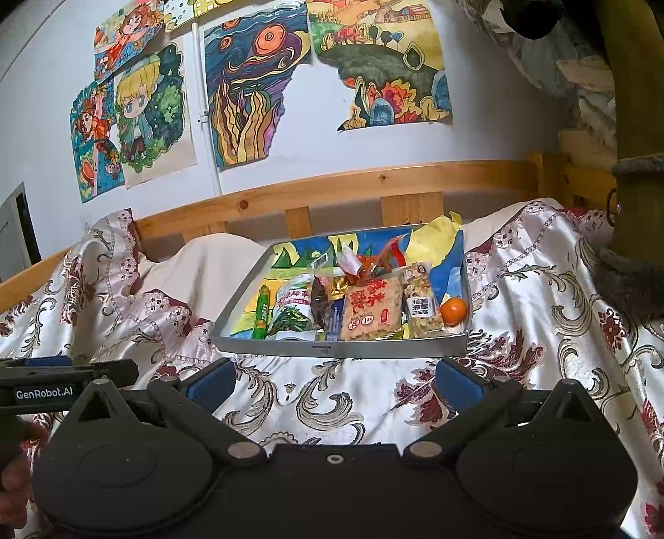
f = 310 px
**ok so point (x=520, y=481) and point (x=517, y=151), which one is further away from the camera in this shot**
point (x=517, y=151)

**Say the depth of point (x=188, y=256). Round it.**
57 centimeters

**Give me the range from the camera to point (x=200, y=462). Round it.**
5 centimeters

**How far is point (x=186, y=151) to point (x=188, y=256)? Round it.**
28 centimeters

